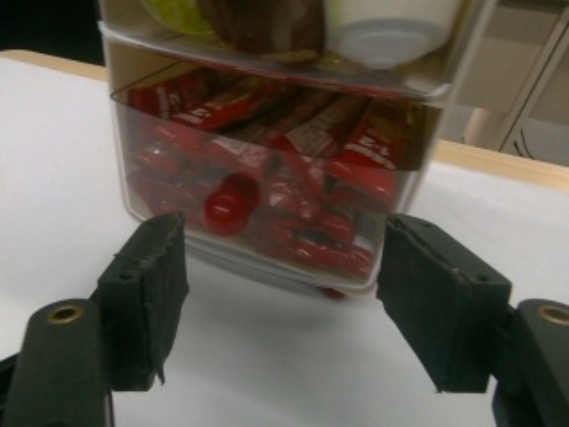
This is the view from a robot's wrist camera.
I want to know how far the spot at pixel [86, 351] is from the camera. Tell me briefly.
The spot at pixel [86, 351] lies at roughly 2.2 inches from the camera.

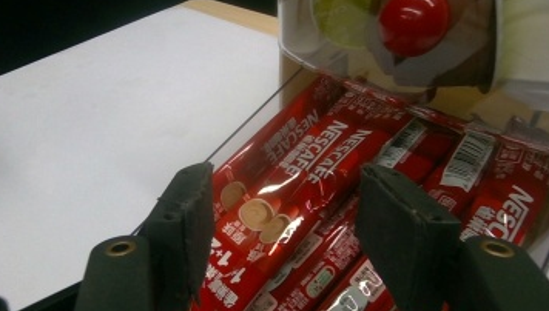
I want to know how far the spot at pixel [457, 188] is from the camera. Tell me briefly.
The spot at pixel [457, 188] lies at roughly 5.4 inches from the camera.

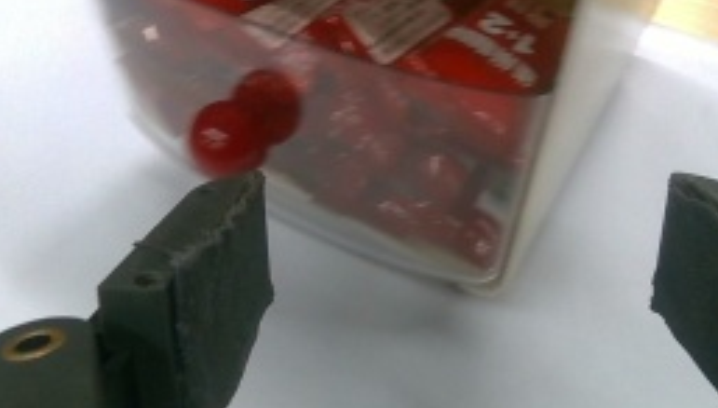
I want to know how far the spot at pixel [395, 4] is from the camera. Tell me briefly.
The spot at pixel [395, 4] lies at roughly 5.3 inches from the camera.

